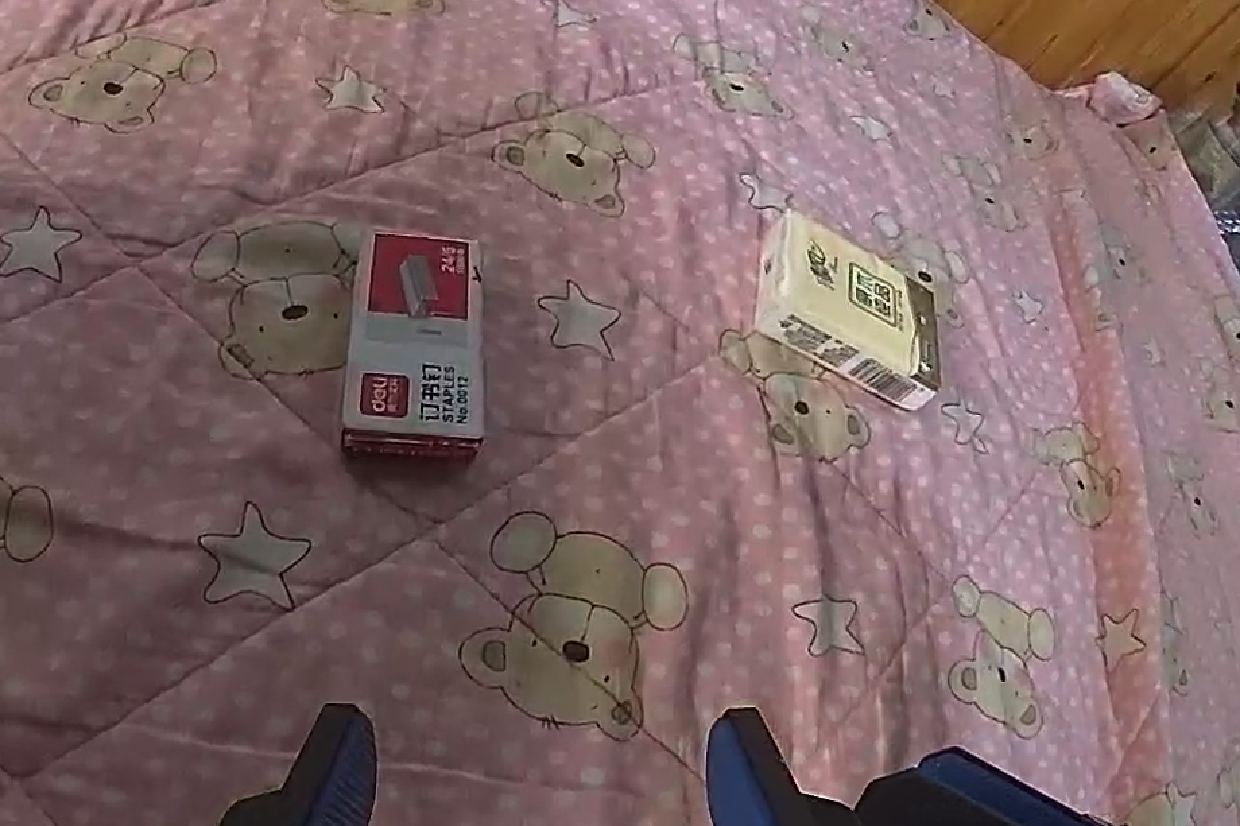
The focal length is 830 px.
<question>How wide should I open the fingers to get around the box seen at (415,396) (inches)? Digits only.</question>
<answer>1.4</answer>
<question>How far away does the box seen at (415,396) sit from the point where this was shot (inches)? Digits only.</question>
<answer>8.6</answer>
